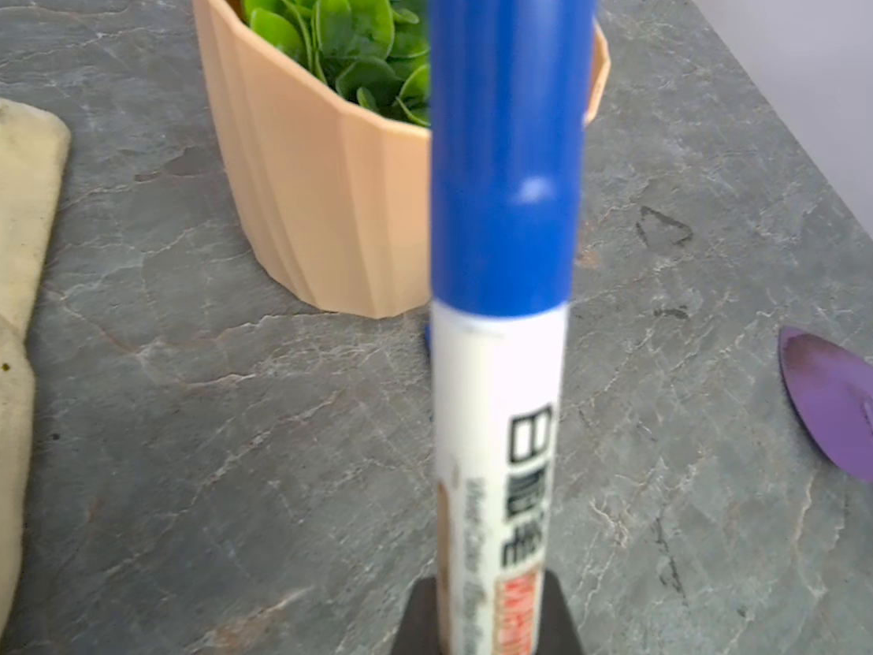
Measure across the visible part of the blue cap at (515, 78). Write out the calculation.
Real size ≈ 1.2 cm
Opposite edges: (432, 78), (589, 79)
Apparent size = √((589 − 432)² + (79 − 78)²) = 157 px
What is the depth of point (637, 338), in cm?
30.1
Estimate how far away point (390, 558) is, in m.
0.201
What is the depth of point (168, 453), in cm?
19.1
